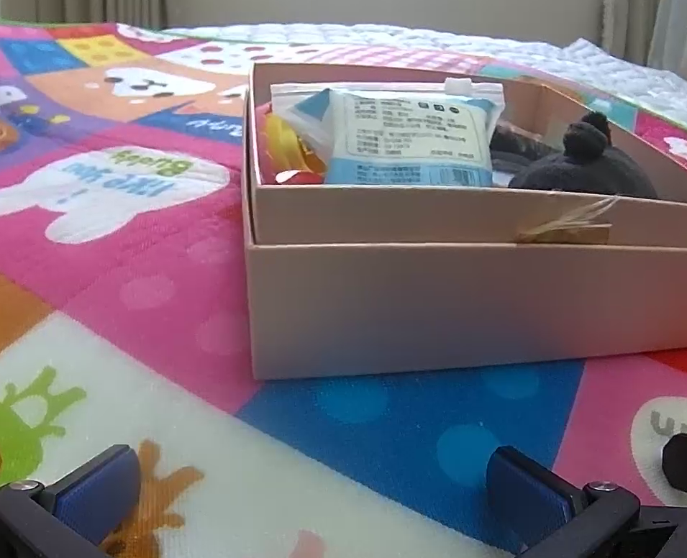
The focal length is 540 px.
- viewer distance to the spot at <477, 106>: 211 mm
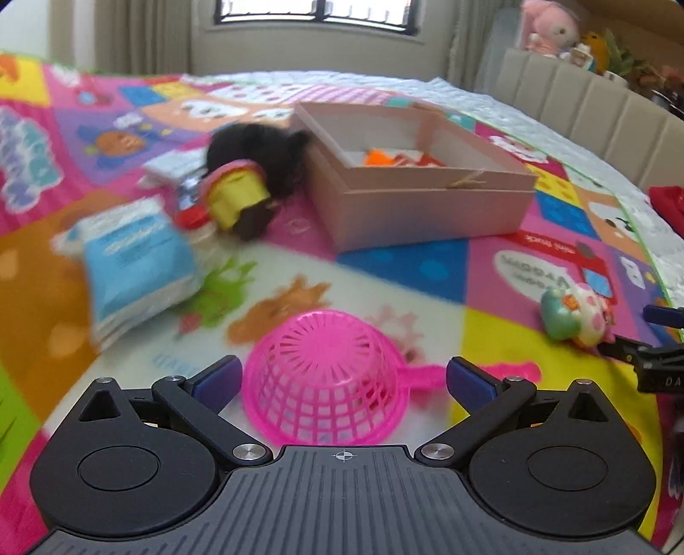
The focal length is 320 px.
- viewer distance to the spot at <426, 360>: 173 mm
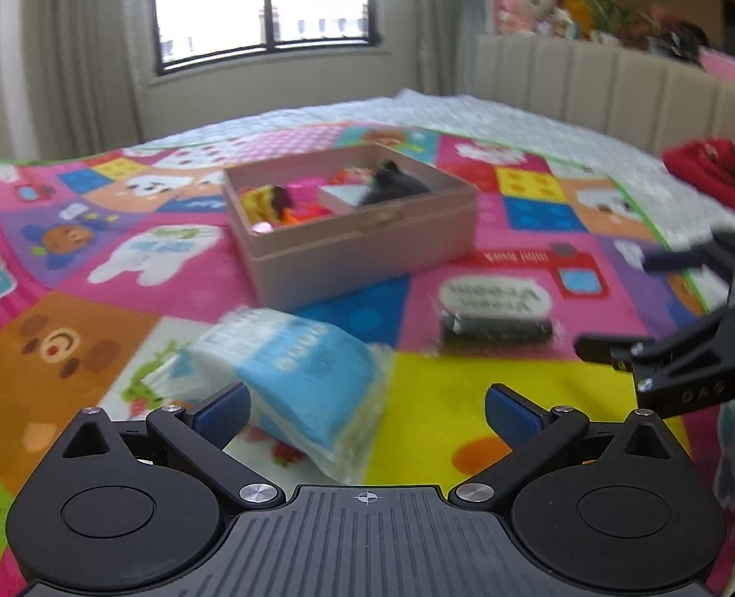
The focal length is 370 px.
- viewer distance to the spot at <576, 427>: 80 mm
